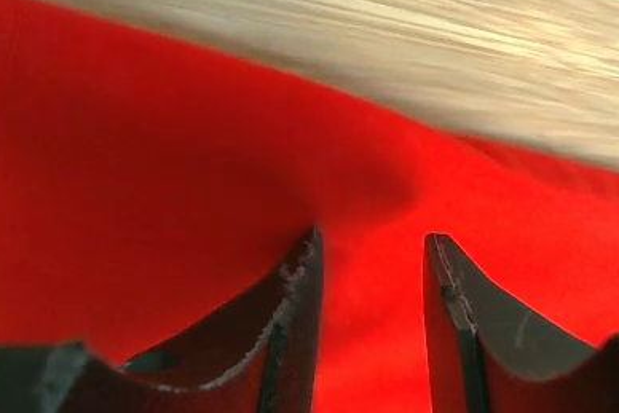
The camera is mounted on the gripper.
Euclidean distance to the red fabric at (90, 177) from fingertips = 0.07 meters.
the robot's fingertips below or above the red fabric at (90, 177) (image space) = Below.
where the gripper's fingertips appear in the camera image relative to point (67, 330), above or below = Above.
